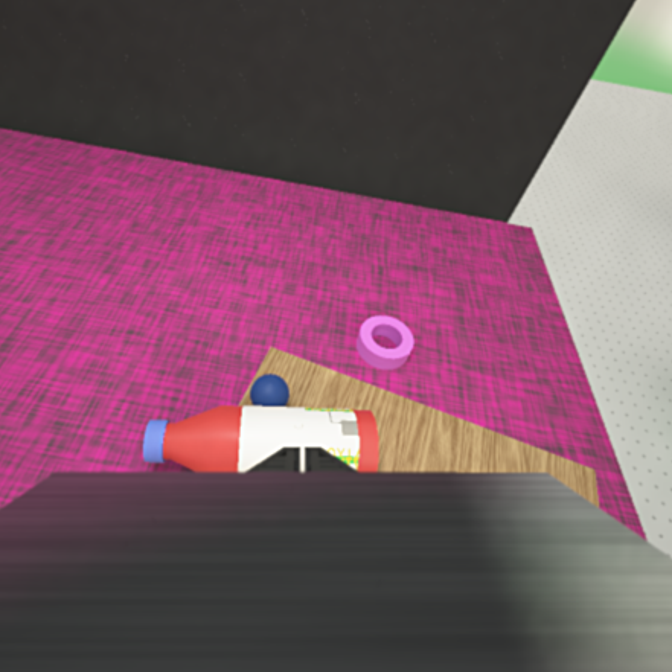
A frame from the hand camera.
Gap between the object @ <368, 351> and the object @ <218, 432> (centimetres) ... 7.1
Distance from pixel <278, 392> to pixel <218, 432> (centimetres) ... 6.8
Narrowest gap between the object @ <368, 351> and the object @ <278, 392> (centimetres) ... 9.0
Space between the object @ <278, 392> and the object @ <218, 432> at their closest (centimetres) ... 0.6
